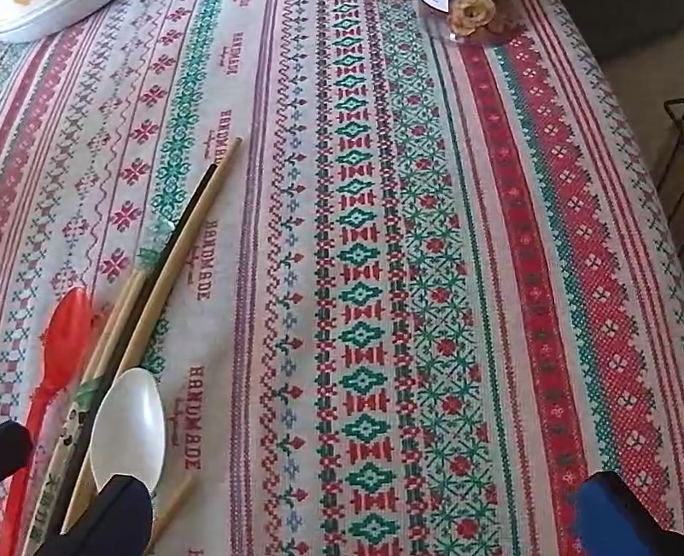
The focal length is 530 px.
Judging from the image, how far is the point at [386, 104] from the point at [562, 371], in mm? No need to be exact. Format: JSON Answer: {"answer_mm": 153}
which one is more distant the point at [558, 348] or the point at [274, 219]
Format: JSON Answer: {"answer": "point at [274, 219]"}
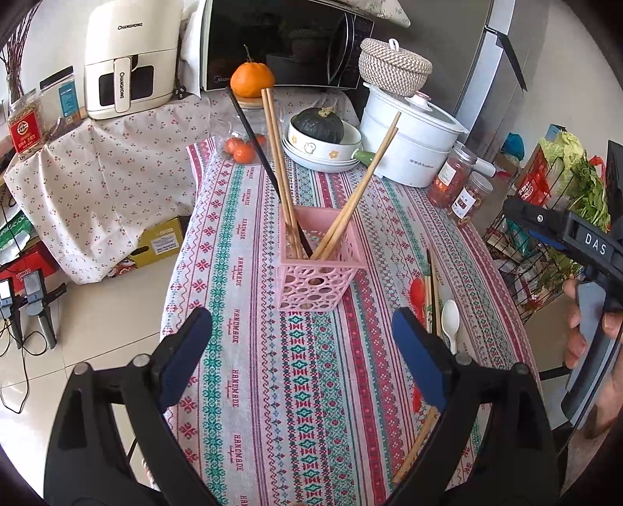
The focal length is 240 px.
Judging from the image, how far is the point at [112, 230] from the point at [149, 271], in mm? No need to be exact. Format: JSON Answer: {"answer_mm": 184}
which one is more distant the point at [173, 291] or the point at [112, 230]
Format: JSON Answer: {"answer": "point at [112, 230]"}
